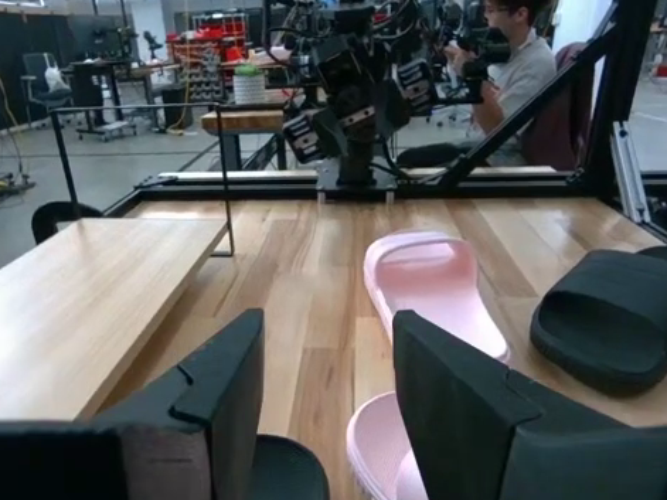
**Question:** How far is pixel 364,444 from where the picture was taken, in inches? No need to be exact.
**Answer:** Roughly 11 inches.

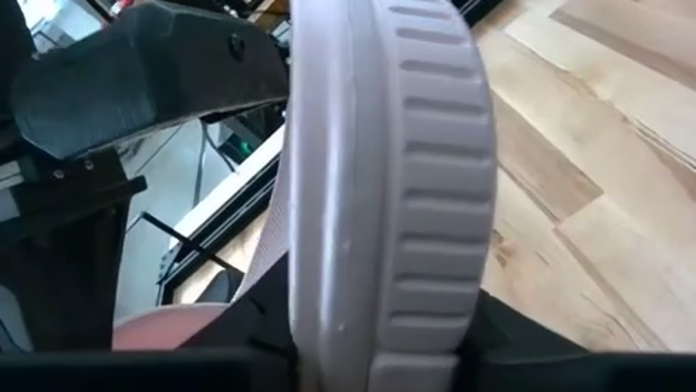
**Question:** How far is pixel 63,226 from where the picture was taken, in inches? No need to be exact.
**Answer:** Roughly 4 inches.

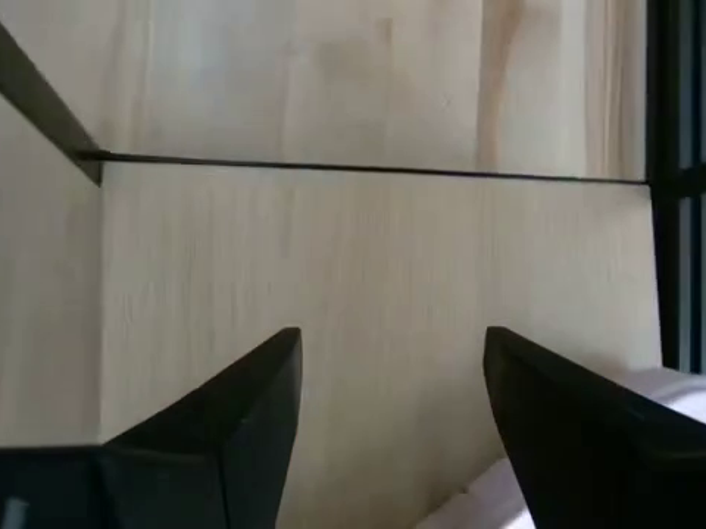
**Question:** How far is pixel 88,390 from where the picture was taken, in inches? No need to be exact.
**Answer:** Roughly 7 inches.

